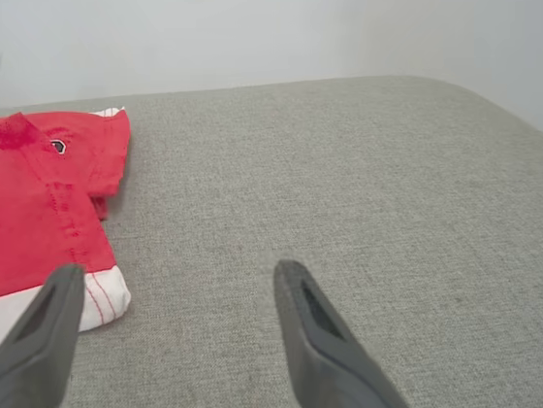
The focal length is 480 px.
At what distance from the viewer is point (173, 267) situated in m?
0.225

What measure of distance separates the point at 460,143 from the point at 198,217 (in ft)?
0.683

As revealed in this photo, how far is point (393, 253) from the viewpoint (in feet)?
0.817

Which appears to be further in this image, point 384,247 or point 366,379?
point 384,247

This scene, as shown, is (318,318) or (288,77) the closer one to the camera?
(318,318)

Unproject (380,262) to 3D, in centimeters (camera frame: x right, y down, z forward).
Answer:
(5.3, 2.9, 24.2)

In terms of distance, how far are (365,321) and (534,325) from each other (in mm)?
74

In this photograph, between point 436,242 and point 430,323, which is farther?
point 436,242

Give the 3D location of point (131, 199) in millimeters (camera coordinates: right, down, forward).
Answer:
(-81, -3, 269)

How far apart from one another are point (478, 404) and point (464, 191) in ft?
0.493

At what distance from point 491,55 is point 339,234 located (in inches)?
21.48

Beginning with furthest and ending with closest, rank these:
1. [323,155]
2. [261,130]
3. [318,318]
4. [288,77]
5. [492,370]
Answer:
[288,77]
[261,130]
[323,155]
[492,370]
[318,318]

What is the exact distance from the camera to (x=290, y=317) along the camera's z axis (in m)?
0.096

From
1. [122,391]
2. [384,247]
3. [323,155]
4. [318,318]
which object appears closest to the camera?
[318,318]

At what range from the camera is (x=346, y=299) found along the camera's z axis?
22.0 centimetres

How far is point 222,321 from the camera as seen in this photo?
0.664 ft

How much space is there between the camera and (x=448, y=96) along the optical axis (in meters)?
0.468

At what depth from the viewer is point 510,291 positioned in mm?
235

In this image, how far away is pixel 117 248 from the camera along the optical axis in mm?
234

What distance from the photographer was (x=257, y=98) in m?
0.421

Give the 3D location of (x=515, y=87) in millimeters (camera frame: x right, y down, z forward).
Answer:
(332, -156, 727)

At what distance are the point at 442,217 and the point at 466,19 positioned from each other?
475mm

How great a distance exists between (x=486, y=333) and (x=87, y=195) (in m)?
0.200
